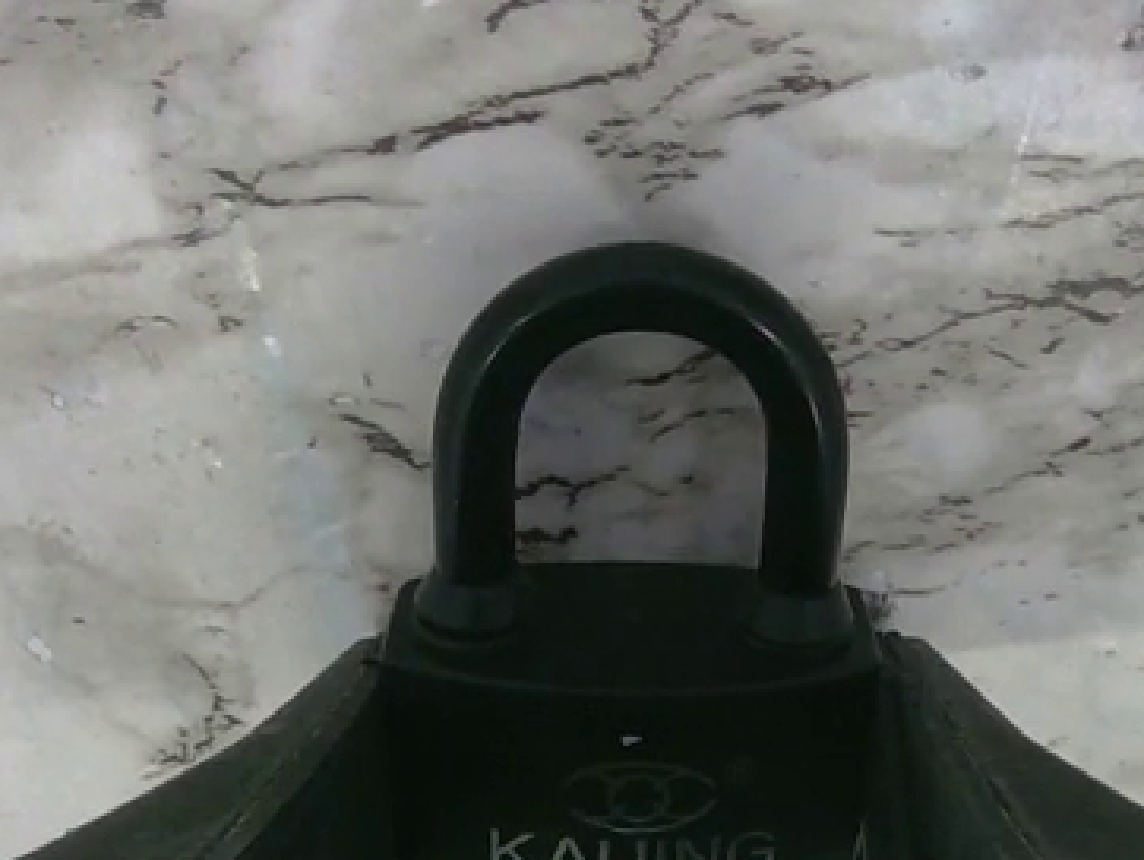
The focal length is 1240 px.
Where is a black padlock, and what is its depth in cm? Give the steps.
Pixel: (630, 738)
Edges: (387, 632), (873, 632)
Size in the image = 873 - 387 = 486 px
Physical size ~ 5.3 cm
Distance = focal length * physical size / size in the image = 1240 * 5.3 / 486 = 13.5 cm
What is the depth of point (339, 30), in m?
0.112
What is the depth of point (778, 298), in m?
0.120
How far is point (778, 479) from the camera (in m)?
0.128
